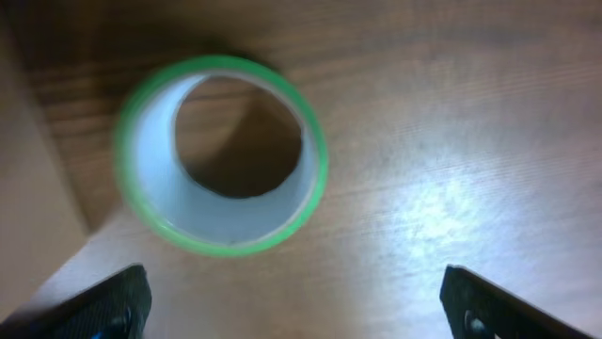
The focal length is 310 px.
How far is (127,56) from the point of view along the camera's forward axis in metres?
0.16

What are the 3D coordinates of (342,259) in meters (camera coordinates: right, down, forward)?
(0.031, 0.063, 0.213)

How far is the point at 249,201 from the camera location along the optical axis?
0.19 metres

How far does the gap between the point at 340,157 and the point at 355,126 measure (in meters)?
0.02

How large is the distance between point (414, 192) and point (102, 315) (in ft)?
0.58

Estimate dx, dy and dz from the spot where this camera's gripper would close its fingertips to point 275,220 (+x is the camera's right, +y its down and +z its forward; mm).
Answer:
(-12, -8, 62)

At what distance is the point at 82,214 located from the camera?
0.19m

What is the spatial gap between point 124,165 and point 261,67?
0.267ft

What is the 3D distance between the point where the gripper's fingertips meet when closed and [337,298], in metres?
0.15

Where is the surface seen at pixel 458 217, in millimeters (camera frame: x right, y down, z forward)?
(110, 33, 208)

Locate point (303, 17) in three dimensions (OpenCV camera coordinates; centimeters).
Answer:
(0.3, -8.0, 16.2)

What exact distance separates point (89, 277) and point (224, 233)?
0.12 m

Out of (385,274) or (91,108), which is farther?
(385,274)

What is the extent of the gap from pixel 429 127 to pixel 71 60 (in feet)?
0.67

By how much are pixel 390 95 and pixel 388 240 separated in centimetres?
9.8

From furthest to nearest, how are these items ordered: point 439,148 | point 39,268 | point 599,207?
point 599,207 > point 439,148 > point 39,268

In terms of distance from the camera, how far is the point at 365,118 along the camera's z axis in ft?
0.60

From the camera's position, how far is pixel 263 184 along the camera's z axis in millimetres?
190

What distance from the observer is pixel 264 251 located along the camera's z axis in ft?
0.68

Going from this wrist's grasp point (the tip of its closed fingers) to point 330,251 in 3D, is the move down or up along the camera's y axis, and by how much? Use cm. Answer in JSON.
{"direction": "down", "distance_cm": 2.3}

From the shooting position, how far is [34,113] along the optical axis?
16.1cm

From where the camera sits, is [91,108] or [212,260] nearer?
[91,108]

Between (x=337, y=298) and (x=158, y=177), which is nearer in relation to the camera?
(x=158, y=177)

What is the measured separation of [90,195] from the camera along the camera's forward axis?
0.609 ft

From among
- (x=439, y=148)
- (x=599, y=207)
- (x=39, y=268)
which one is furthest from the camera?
(x=599, y=207)

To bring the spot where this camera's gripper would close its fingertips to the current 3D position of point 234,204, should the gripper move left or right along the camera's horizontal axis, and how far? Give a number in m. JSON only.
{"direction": "left", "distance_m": 0.039}

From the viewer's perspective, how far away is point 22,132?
0.15 meters
